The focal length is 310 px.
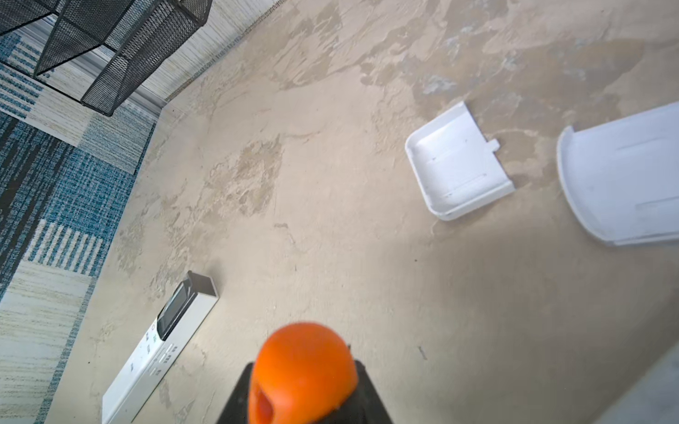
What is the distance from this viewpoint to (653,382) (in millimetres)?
103

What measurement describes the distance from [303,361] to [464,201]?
0.129 m

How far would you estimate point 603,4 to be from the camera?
0.541 feet

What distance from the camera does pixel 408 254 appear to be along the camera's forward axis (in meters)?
0.176

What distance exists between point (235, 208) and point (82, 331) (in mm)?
371

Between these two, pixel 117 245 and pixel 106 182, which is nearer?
pixel 117 245

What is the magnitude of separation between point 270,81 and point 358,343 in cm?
28.7

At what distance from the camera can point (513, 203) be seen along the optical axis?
0.510 ft

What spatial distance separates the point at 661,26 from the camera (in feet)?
0.485

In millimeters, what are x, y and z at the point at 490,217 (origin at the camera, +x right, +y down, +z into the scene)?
(71, 2, 159)

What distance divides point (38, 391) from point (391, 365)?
0.640 meters

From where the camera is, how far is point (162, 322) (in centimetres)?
25.3

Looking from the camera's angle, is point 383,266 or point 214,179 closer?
point 383,266

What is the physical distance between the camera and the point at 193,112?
0.475m

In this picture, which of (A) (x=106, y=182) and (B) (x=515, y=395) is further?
(A) (x=106, y=182)

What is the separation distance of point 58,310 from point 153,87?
44.6 centimetres

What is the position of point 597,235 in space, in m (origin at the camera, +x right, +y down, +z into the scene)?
(0.093, 0.008, 0.127)

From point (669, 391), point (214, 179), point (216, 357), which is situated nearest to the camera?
point (669, 391)

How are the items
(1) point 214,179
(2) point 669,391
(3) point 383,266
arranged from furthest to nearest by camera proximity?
(1) point 214,179, (3) point 383,266, (2) point 669,391

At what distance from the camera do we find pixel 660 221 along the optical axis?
0.404ft

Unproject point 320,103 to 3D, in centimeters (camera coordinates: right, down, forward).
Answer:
(-1.9, -9.0, 27.5)

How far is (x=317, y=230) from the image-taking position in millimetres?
221

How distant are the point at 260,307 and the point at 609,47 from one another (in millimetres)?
238
